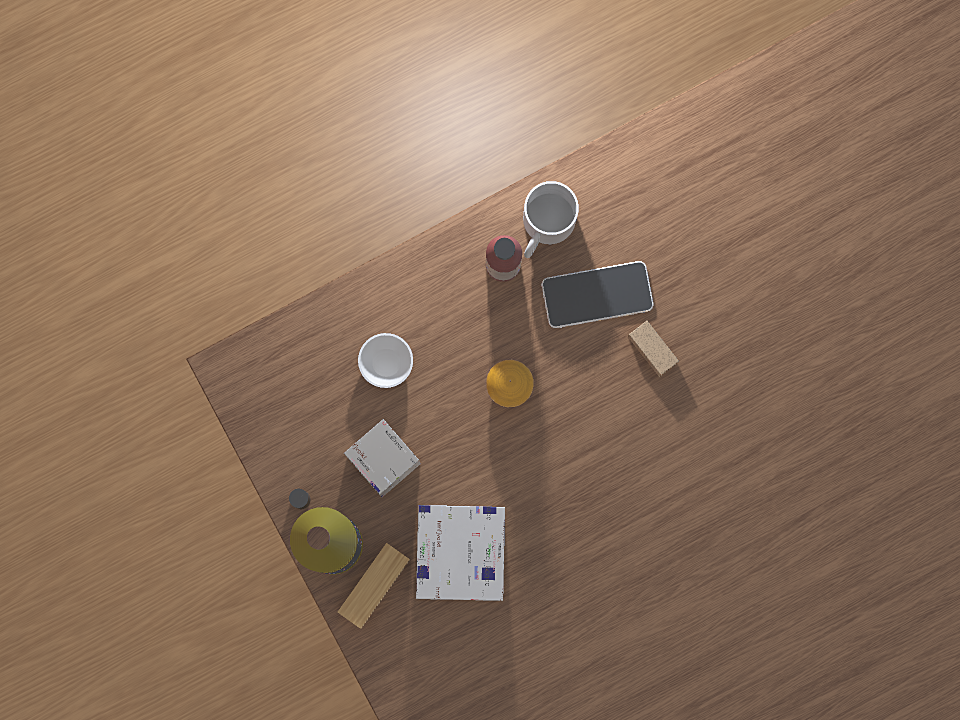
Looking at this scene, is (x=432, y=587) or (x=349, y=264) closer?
(x=432, y=587)

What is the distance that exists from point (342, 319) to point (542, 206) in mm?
342

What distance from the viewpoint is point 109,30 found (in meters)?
3.925

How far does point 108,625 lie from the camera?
380.7 cm

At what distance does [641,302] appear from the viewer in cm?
325.7

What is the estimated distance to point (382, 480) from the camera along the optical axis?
3150 mm

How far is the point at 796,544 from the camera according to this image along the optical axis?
3226 millimetres

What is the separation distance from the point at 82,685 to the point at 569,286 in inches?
46.71

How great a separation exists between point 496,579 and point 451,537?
0.288ft

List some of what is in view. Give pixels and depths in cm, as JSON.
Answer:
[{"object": "box", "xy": [382, 458], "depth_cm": 315.4}]

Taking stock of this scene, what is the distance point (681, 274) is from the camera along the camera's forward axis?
3.270 metres

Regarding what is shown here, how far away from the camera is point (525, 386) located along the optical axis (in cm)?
319.3

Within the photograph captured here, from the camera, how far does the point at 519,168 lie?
389.9 cm

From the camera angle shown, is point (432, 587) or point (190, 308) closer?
point (432, 587)

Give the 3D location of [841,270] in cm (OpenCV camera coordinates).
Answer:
(53.8, -13.3, 327.1)

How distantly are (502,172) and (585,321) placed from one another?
2.331 feet

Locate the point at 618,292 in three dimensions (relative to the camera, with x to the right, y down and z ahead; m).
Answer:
(0.205, -0.100, 3.258)
